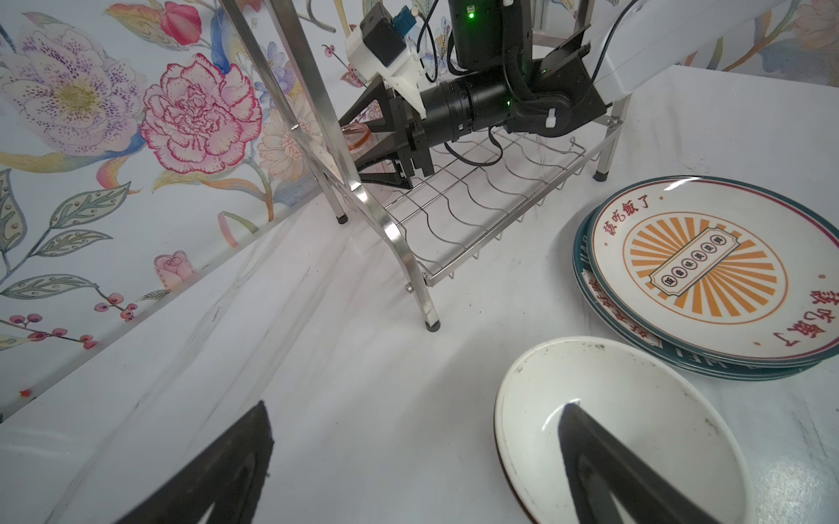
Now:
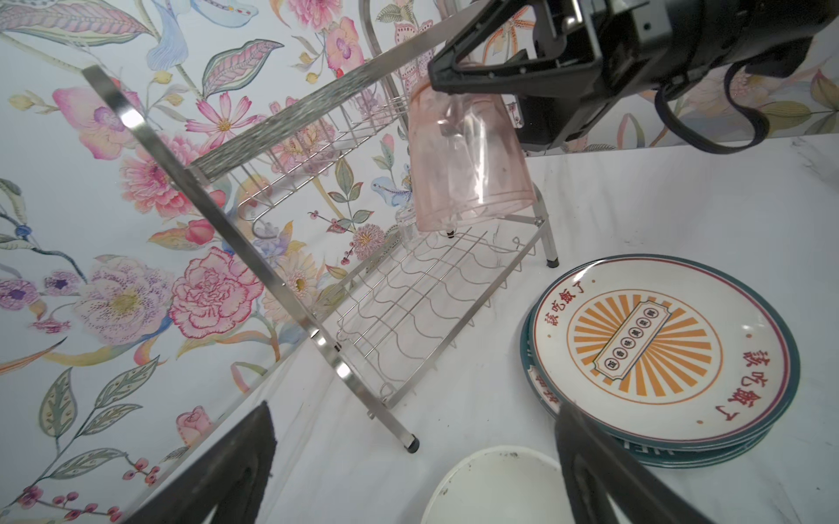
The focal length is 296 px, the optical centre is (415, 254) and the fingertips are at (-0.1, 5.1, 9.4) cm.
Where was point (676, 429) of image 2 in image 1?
[731, 346]
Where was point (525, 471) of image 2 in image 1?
[608, 362]
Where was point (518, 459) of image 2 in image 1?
[604, 351]
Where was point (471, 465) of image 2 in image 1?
[548, 349]
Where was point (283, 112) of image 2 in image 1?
out of view
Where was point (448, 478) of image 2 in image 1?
[524, 358]
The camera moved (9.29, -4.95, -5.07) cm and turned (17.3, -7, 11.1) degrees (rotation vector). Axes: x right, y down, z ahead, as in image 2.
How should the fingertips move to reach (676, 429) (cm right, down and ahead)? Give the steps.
Same point in image 1: (731, 346)
Lens distortion: small
Corrected for the turn = (731, 346) rotated by (-17.3, 7, -11.1) degrees = (901, 392)
Parallax in x = 901 - 676 = 225 px
Pixels from centre = 901 - 415 = 486 px
Depth = (focal length × move right - pixels from centre × move ahead) / parallax = (296 × 9.29 - 486 × (-5.07)) / 225 = (2749.84 - (-2464.02)) / 225 = 5213.86 / 225 = 23.2 cm
Right of the camera ≈ 20.6 cm
Down from the camera ≈ 12.9 cm
From the fingertips = (right, down, depth) - fingertips = (20.6, 12.9, 23.2) - (-0.1, 5.1, 9.4) = (20.7, 7.8, 13.8) cm
Between the fingers? no
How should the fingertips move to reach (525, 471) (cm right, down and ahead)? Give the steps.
Same point in image 1: (608, 362)
Lens distortion: small
Corrected for the turn = (608, 362) rotated by (-17.3, 7, -11.1) degrees = (737, 441)
Parallax in x = 737 - 525 = 212 px
Pixels from centre = 737 - 415 = 322 px
Depth = (focal length × move right - pixels from centre × move ahead) / parallax = (296 × 9.29 - 322 × (-5.07)) / 212 = (2749.84 - (-1632.54)) / 212 = 4382.38 / 212 = 20.7 cm
Right of the camera ≈ 7.8 cm
Down from the camera ≈ 14.3 cm
From the fingertips = (right, down, depth) - fingertips = (7.8, 14.3, 20.7) - (-0.1, 5.1, 9.4) = (7.9, 9.2, 11.3) cm
Between the fingers? no
